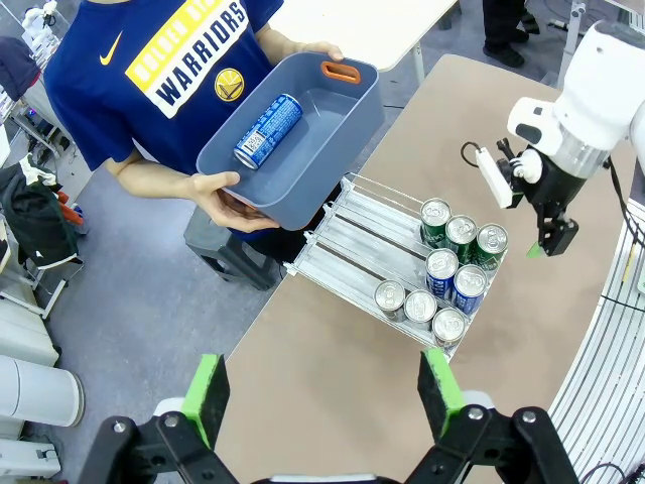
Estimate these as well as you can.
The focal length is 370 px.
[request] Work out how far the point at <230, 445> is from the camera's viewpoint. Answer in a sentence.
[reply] The camera sees the point at <230, 445> at a depth of 26.1 in.
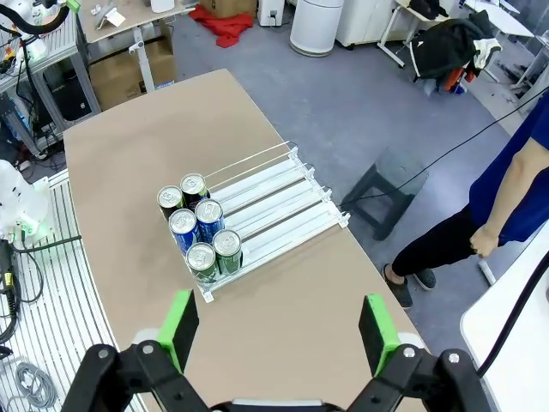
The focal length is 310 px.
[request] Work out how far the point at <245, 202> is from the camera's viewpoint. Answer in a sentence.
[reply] The camera sees the point at <245, 202> at a depth of 29.2 in.
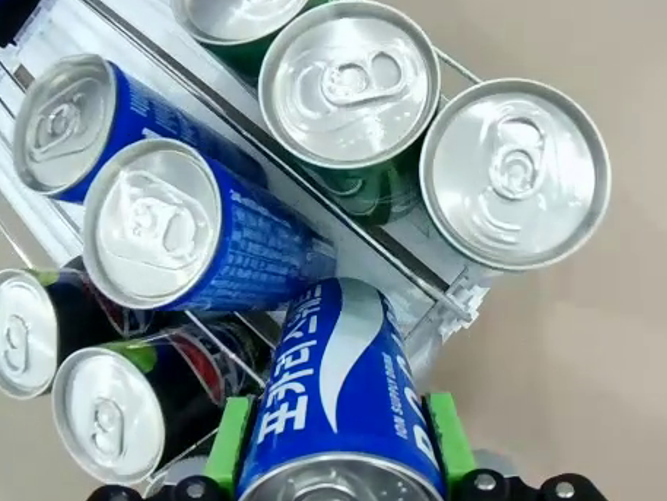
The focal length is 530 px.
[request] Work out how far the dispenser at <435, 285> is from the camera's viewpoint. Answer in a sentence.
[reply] The camera sees the dispenser at <435, 285> at a depth of 10.6 in.
